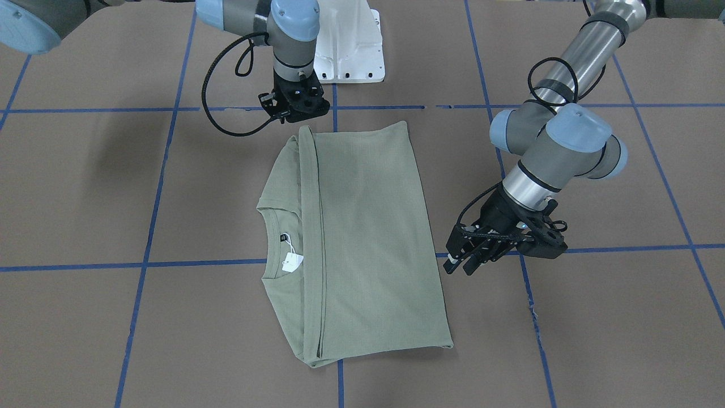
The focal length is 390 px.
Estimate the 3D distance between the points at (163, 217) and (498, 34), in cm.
101.8
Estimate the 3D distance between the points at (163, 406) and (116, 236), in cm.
36.4
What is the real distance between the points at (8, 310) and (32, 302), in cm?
3.9
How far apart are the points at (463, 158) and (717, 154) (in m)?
0.659
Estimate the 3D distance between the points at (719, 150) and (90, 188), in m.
1.536
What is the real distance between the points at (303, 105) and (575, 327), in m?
0.698
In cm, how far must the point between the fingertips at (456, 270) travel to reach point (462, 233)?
11.6
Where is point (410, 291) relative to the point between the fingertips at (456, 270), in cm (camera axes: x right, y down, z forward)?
-7.5, 5.7, 8.6
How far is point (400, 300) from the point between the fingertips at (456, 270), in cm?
14.0
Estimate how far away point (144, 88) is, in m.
1.003
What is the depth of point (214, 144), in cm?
93.4
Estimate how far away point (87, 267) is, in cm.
80.7
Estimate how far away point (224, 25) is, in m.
0.630
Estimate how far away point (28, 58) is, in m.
1.016
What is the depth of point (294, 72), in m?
0.707
